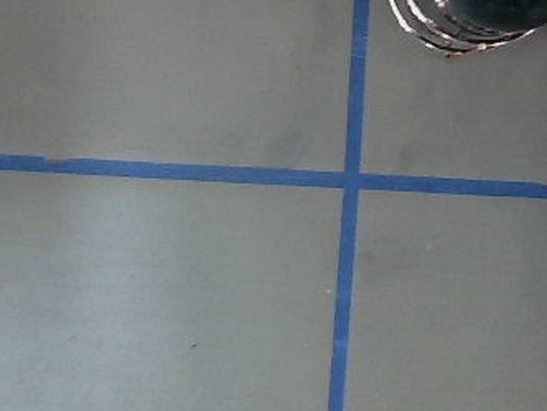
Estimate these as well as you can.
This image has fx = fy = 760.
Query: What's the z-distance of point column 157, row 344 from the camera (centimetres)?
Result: 49.6
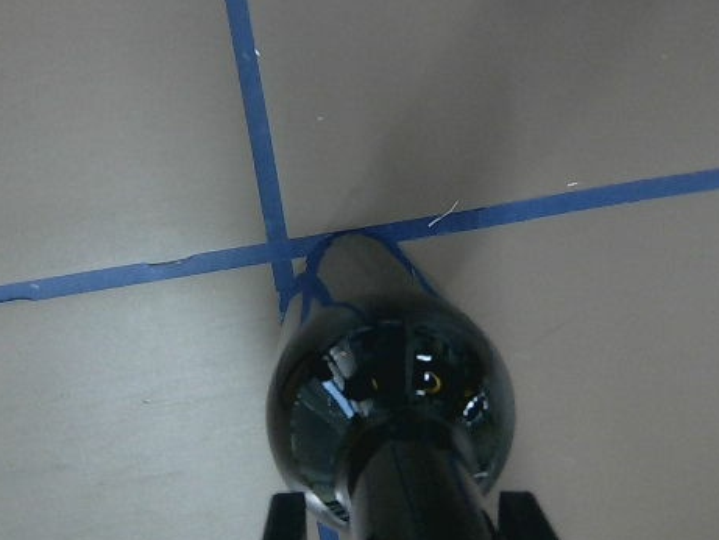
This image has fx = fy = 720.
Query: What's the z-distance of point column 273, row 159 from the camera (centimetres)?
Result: 34.1
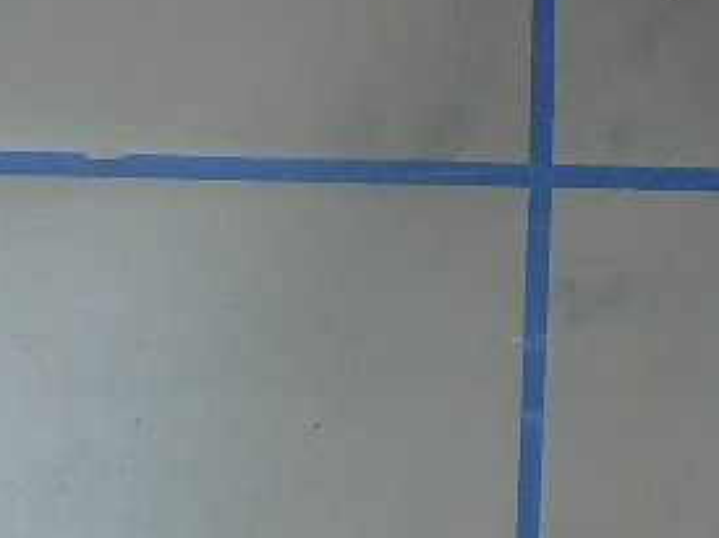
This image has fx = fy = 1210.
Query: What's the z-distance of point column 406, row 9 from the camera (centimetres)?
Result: 50.4
